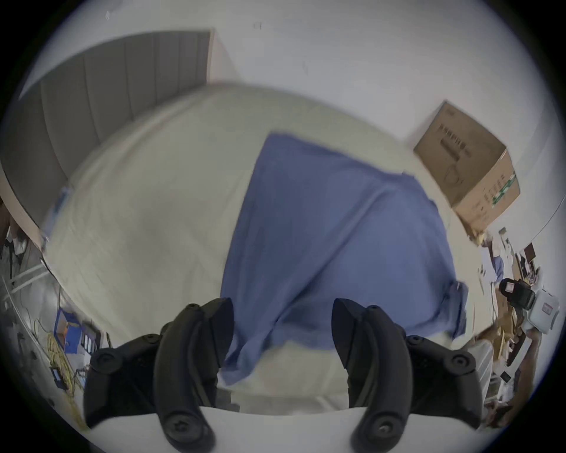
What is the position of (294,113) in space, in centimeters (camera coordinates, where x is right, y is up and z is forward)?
(4.5, 44.0, 55.0)

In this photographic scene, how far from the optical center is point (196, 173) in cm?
27.0

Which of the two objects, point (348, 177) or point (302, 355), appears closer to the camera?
point (302, 355)

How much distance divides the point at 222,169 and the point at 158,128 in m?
0.287

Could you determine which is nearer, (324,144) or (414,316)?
(414,316)

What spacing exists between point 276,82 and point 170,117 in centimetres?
72.7

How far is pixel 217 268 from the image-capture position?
19.8cm

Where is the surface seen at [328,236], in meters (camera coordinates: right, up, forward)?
(0.074, -0.015, 0.266)

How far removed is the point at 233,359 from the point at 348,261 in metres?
0.211

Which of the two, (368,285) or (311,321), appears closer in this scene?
(311,321)

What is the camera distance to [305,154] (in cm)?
38.2

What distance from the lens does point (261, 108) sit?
0.506 m

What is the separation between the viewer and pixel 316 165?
0.369 meters

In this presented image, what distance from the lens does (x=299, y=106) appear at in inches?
24.55

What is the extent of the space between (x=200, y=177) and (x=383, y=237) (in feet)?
1.209

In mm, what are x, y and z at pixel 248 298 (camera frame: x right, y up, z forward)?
(-42, -85, 187)

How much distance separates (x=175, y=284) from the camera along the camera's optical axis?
171 millimetres

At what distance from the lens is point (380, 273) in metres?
0.250

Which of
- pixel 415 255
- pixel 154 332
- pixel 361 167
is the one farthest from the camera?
pixel 361 167

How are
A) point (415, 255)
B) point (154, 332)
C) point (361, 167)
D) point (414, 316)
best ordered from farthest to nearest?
point (361, 167)
point (415, 255)
point (414, 316)
point (154, 332)

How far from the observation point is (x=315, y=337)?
17.6 centimetres

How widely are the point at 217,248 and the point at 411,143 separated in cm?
140.7

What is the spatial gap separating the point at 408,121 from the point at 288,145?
3.499 ft
